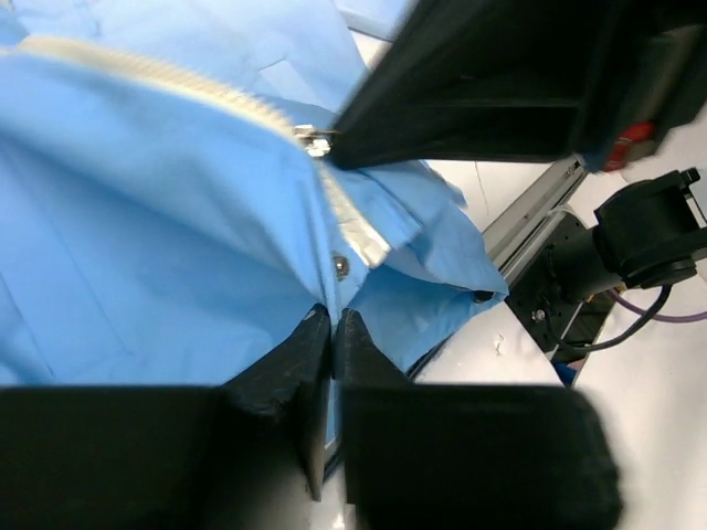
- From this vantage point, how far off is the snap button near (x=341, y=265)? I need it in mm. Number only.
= 144
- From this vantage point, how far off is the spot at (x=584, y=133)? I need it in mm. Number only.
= 135
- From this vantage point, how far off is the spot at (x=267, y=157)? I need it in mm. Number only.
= 140
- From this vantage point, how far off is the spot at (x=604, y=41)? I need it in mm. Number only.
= 111
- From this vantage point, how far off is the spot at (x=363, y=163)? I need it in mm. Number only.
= 155
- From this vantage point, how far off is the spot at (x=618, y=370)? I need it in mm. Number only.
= 457
